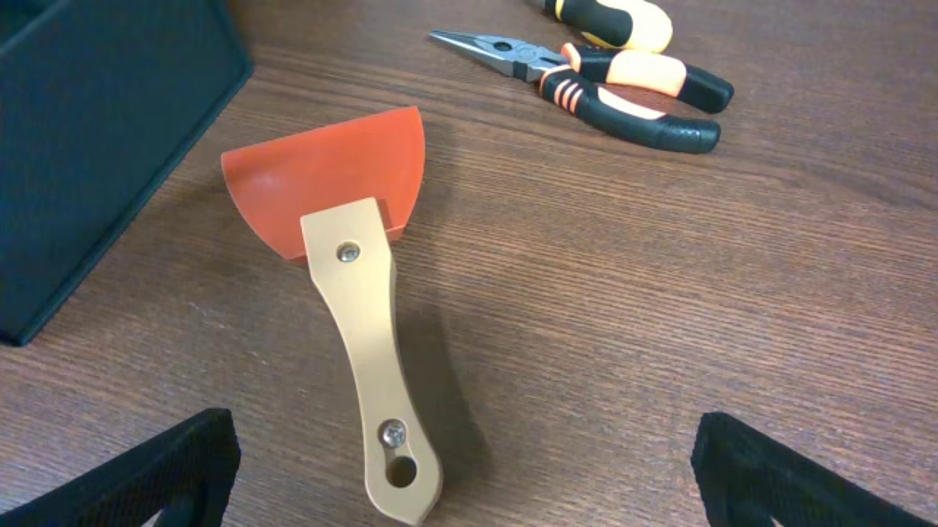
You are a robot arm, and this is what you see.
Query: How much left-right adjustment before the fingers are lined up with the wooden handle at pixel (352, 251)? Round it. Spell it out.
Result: left: five centimetres
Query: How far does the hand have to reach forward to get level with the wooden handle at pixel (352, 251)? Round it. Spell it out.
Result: eleven centimetres
